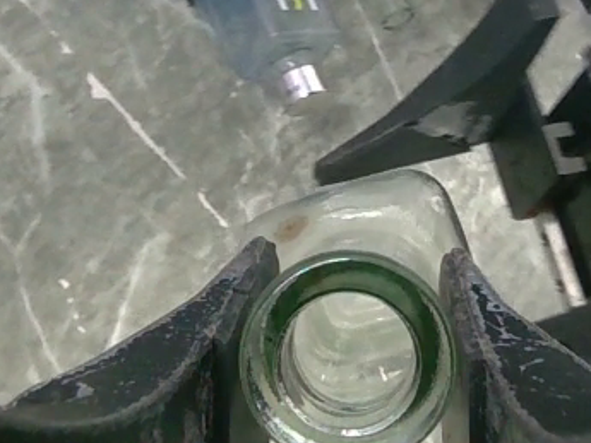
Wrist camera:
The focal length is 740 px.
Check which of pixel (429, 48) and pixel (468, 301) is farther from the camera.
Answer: Pixel (429, 48).
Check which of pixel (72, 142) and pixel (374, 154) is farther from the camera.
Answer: Pixel (72, 142).
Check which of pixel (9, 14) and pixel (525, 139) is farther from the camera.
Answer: Pixel (9, 14).
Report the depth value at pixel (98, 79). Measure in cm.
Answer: Approximately 52.7 centimetres.
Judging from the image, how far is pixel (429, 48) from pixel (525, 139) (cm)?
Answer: Approximately 33.2 centimetres.
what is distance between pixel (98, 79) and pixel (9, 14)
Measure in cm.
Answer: Approximately 7.5 centimetres.
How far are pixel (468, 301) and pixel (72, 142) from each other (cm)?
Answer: Approximately 43.0 centimetres.
